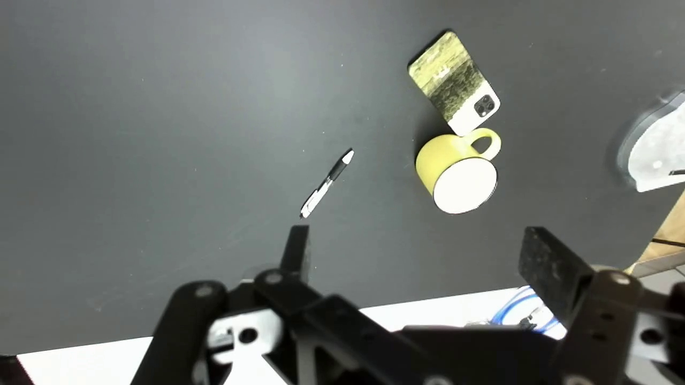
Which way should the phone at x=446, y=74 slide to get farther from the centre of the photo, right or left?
Right

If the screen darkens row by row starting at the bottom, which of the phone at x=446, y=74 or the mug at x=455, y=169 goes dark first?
The mug

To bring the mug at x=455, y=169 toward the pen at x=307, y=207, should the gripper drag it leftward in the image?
Yes

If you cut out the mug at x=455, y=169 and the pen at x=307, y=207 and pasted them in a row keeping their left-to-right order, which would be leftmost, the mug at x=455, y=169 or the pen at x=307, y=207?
The pen

